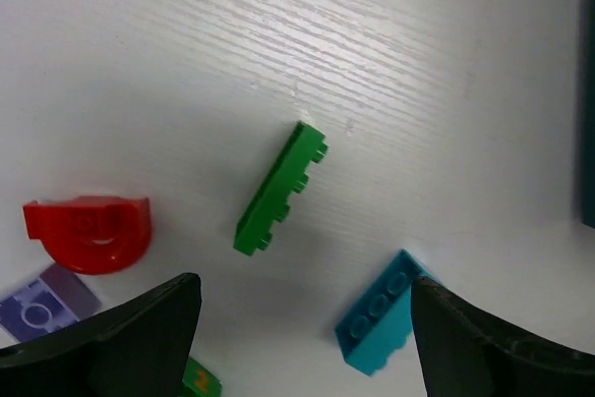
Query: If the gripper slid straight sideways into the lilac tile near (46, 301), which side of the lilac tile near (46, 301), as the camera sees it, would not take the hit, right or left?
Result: left
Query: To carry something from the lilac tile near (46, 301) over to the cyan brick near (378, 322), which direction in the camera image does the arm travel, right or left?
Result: right
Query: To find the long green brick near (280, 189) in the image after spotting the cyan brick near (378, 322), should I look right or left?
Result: left
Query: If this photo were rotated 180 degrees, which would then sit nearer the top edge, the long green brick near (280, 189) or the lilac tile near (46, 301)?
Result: the lilac tile
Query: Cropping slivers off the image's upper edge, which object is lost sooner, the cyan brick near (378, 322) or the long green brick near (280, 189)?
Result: the long green brick
